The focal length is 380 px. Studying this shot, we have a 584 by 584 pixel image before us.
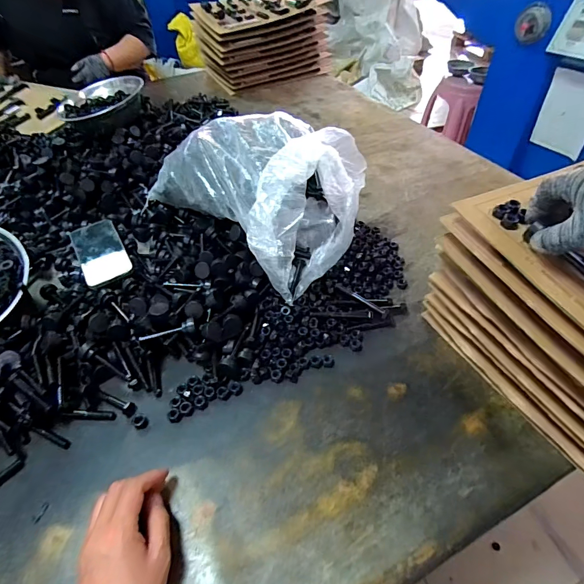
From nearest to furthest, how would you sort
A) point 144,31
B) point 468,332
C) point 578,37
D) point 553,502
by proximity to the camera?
point 468,332, point 553,502, point 578,37, point 144,31

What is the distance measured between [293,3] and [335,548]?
53.94 inches

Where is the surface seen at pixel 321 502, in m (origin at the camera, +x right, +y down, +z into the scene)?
(0.032, 0.226, 0.411)

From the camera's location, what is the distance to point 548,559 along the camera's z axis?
96.4 cm

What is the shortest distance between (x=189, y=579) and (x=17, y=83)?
148.5cm

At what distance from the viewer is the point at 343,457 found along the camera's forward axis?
442mm

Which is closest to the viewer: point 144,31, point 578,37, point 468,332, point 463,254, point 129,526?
point 129,526

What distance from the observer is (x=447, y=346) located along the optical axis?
536 millimetres

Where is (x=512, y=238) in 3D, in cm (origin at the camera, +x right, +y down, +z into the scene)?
(23.2, -5.7, 40.0)

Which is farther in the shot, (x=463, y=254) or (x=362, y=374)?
(x=362, y=374)

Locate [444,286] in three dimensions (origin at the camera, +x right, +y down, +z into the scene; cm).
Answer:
(20.0, -0.8, 50.0)

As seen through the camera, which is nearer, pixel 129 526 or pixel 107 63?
pixel 129 526

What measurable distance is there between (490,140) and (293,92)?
1041 mm

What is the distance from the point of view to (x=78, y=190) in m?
0.77

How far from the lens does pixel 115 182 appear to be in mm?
772

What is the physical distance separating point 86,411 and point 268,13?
1.23 metres

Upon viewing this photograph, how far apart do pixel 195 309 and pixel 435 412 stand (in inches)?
13.40

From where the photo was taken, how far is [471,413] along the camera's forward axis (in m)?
0.47

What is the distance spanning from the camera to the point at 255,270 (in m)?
0.58

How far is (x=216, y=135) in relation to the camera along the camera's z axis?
24.33 inches

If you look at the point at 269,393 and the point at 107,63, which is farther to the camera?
the point at 107,63

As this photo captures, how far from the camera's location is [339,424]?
0.47 m

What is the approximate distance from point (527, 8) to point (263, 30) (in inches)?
37.78
